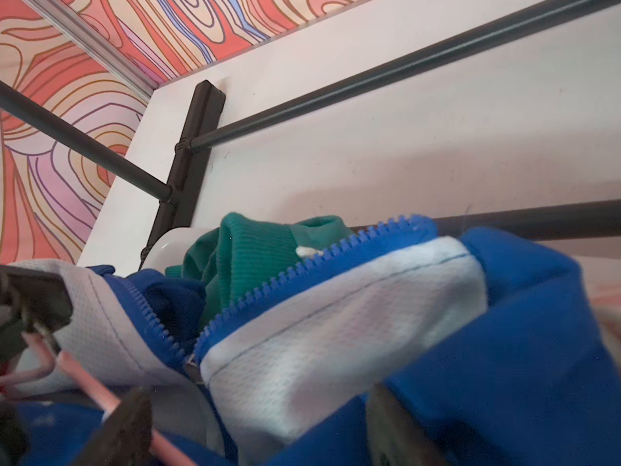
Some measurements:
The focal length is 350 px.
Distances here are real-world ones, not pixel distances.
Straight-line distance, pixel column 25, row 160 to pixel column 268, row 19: 509 mm.
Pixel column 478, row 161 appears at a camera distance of 294 mm.
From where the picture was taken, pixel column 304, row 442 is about 95 mm away.
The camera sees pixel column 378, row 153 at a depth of 345 mm.
